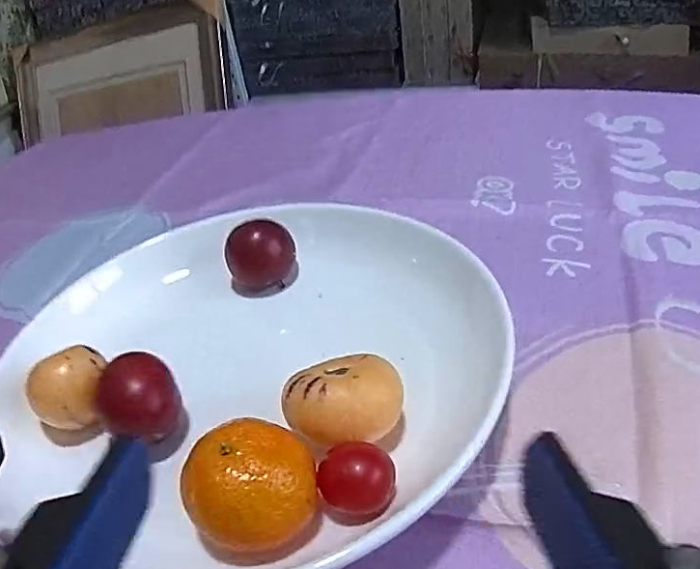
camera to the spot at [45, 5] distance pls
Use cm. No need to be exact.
The estimated depth of the spot at [45, 5] from the camera is 140 cm.
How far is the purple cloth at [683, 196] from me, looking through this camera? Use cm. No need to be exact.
The distance from the camera to the purple cloth at [683, 196] is 38 cm.
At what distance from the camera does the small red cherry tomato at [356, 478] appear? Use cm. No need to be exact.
The estimated depth of the small red cherry tomato at [356, 478] from the camera is 19 cm.
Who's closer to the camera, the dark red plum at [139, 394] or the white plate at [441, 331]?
Checking the dark red plum at [139, 394] against the white plate at [441, 331], the one with less depth is the dark red plum.
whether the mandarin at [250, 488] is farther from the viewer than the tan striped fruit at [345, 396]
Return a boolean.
False
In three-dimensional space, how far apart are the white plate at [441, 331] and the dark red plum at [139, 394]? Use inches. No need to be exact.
distance from the white plate at [441, 331] to the dark red plum at [139, 394] is roughly 6 in
